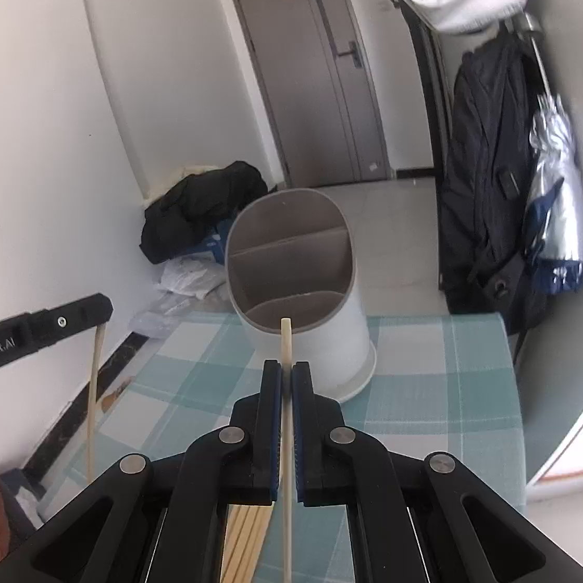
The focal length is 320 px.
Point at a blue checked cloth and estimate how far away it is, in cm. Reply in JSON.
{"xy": [441, 388], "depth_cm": 26.7}
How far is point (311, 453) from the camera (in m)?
0.074
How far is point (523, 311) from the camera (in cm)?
36.6
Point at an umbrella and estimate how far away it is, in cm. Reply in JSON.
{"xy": [557, 212], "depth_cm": 24.1}
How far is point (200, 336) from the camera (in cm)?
43.6
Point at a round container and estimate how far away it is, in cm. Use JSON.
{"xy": [291, 263], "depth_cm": 28.1}
